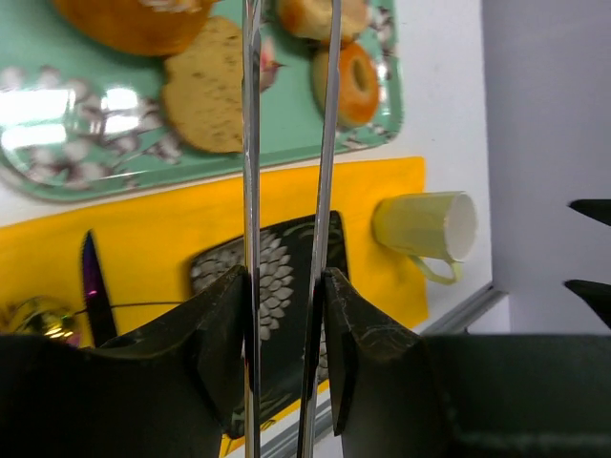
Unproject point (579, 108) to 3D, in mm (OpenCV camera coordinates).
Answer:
(479, -212, 630)

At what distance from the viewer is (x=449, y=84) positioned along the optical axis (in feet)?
1.979

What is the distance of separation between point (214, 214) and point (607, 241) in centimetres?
69.9

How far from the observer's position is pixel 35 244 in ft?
0.849

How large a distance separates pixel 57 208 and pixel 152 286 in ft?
0.306

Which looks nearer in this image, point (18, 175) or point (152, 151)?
point (18, 175)

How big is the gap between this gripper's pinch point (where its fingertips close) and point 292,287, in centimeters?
26.2

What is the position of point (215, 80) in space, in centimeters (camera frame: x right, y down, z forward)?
(-7.0, -12.8, 31.4)

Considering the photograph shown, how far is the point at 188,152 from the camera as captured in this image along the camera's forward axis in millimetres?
327

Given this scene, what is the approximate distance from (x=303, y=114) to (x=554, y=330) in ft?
2.335

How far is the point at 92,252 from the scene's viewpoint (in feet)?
0.928

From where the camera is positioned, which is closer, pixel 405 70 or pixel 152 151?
pixel 152 151

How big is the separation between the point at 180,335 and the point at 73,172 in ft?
0.809

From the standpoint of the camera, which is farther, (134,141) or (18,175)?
(134,141)

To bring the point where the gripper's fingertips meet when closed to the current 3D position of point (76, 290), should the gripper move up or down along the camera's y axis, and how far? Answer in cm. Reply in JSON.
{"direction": "down", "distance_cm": 2.7}

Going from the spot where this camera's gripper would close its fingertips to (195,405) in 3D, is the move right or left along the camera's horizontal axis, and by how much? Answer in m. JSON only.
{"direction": "left", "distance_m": 0.017}

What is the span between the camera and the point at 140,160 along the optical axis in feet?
0.991

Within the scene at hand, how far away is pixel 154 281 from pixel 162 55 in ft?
0.588

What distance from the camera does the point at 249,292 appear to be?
0.137 meters

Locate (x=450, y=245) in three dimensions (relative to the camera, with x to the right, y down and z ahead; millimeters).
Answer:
(169, 15, 415)

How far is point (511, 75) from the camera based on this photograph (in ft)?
2.241

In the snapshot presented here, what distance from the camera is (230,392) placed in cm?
11.6

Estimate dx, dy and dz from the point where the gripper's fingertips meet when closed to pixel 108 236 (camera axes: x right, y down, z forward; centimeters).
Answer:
(-14.2, -1.4, 14.0)

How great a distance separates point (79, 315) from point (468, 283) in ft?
2.081

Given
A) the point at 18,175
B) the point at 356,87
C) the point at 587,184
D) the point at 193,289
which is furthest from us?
the point at 587,184

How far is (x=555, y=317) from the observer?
0.753 meters

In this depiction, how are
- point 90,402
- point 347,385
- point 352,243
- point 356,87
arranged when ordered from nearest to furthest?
point 90,402, point 347,385, point 356,87, point 352,243
